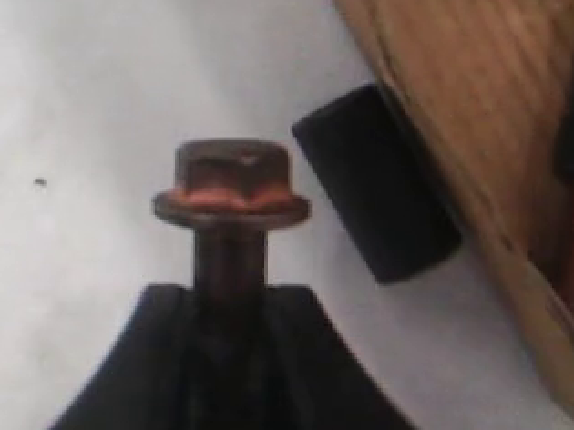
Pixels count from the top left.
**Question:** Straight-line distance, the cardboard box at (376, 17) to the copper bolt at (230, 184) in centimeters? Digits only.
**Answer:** 4.8

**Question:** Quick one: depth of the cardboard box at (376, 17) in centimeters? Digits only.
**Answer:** 14.1

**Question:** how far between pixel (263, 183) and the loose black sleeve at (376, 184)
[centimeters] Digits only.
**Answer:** 5.2

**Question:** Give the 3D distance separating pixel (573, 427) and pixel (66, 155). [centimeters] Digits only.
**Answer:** 10.8

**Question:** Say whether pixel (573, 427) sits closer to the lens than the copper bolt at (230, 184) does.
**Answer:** No

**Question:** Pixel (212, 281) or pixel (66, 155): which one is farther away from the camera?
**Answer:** pixel (66, 155)

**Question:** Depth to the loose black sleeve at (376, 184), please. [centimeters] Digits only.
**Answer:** 15.6

